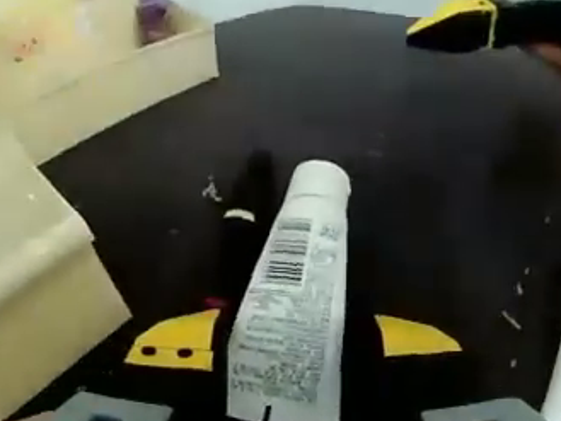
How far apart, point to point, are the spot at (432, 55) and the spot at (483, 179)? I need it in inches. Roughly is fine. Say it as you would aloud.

ten inches

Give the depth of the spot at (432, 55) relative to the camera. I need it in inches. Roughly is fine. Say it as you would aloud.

fourteen inches

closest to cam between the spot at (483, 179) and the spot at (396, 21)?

the spot at (483, 179)

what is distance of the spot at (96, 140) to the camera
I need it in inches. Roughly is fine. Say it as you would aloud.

ten inches

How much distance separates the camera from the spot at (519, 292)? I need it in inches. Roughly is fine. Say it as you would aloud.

five inches

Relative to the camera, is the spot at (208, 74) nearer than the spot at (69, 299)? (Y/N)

N

